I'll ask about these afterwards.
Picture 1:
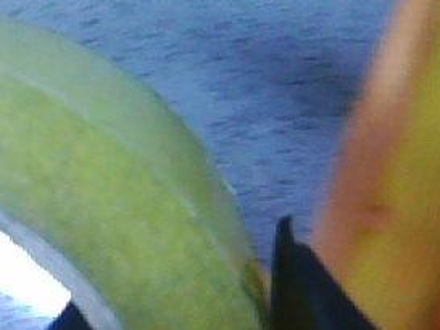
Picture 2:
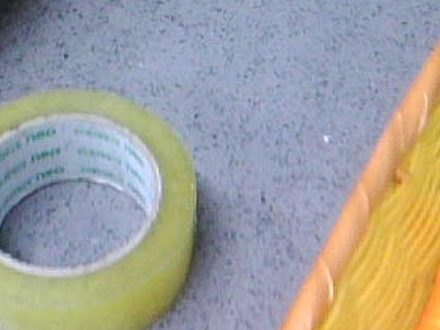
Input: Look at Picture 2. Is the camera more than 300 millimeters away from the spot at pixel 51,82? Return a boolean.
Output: True
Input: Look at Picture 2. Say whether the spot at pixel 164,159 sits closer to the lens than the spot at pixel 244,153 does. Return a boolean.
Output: True
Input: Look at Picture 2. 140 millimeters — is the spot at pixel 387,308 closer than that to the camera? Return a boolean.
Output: False
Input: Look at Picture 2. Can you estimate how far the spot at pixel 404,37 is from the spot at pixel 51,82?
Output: I get 194 millimeters.
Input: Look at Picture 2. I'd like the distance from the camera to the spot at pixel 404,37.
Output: 446 millimeters.
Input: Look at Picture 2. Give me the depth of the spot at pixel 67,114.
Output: I'd estimate 341 millimeters.
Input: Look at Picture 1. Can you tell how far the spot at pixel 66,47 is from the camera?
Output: Maybe 104 millimeters.
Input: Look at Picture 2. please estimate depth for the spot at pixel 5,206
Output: Estimated at 358 millimeters.
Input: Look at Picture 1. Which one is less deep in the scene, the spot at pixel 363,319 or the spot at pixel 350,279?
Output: Going with the spot at pixel 363,319.
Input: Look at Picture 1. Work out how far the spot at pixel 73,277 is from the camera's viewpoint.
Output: 82 millimeters.
